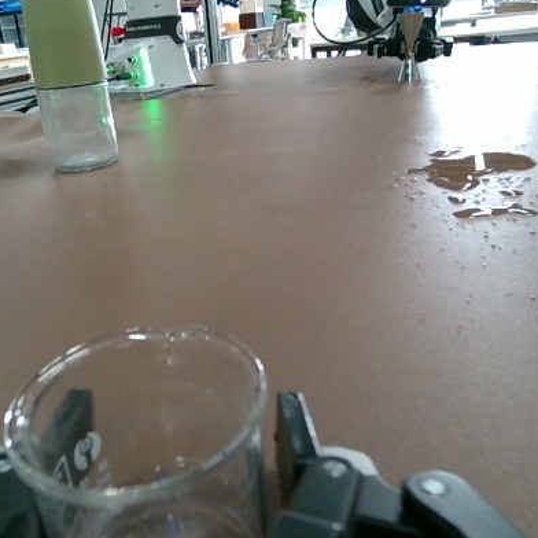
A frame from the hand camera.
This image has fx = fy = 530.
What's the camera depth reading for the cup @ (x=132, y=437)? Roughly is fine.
0.15 m.
